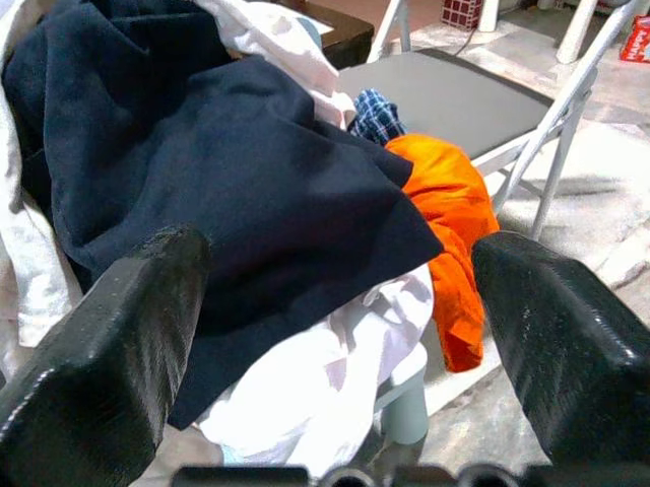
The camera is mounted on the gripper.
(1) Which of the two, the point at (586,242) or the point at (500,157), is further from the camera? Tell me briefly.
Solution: That's the point at (586,242).
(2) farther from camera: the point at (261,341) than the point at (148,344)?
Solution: Yep.
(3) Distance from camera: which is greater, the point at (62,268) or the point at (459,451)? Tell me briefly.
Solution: The farther one is the point at (459,451).
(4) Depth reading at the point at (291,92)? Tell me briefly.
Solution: Estimated at 23.8 centimetres.
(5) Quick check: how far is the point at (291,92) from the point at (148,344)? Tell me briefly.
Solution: I get 19.9 centimetres.
